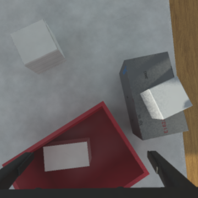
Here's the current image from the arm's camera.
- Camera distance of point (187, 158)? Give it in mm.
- 993 mm.
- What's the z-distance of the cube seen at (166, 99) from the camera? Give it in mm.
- 150 mm.
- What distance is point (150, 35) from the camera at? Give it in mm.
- 267 mm.
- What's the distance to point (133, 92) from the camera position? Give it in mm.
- 189 mm.
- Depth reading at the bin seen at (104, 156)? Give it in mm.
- 244 mm.
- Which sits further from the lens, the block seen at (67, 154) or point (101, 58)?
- Point (101, 58).
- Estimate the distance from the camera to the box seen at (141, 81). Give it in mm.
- 190 mm.
